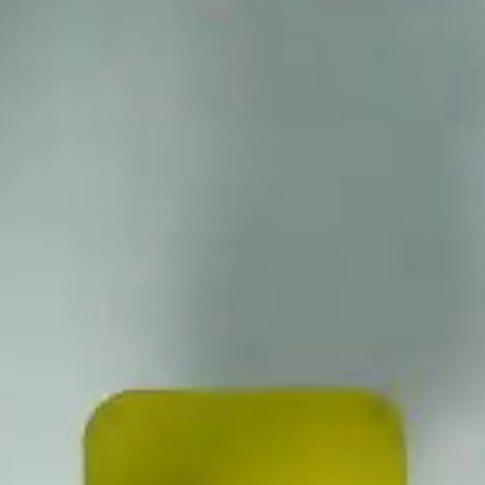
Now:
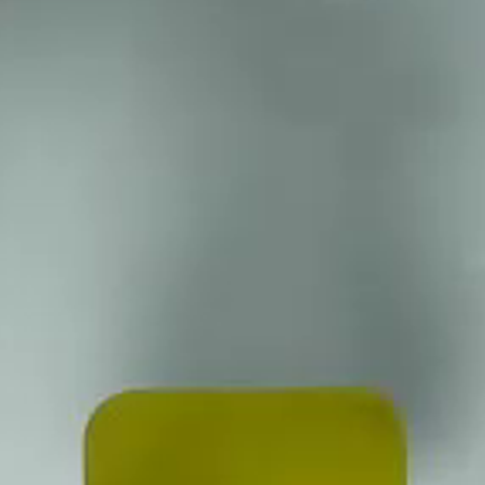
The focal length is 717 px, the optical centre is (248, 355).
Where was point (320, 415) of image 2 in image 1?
moved
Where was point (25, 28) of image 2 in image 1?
out of view
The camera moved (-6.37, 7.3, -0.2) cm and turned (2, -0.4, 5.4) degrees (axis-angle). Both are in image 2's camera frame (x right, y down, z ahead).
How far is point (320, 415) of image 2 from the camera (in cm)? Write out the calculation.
Same point in image 1: it moved, so can't triangulate
Depth ≈ 10.0 cm
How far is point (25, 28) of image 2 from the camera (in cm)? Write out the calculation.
Same point in image 1: out of view, so can't triangulate
Depth ≈ 21.2 cm
